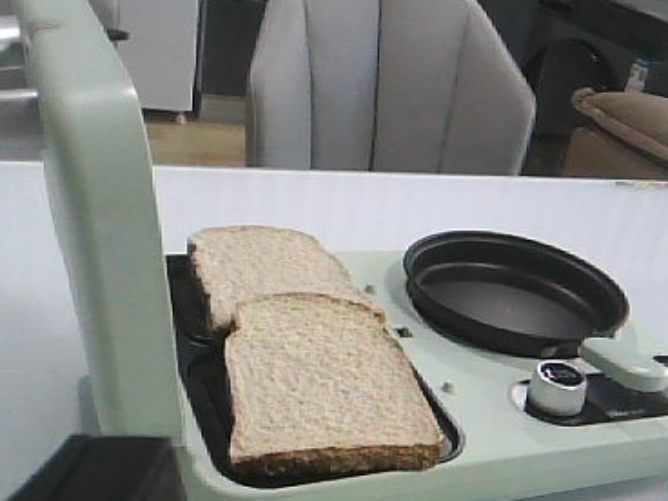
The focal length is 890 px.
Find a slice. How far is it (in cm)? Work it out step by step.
Pixel: (325, 391)
Endpoints: (231, 389), (415, 379)
Size in pixels = √((415 − 231)² + (389 − 379)²) = 184 px
Actual size ≈ 10.2 cm
Depth = focal length × actual size / size in pixels = 890 × 10.2 / 184 = 49.3 cm
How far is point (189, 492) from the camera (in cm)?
43.1
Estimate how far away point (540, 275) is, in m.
0.703
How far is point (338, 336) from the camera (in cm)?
51.6
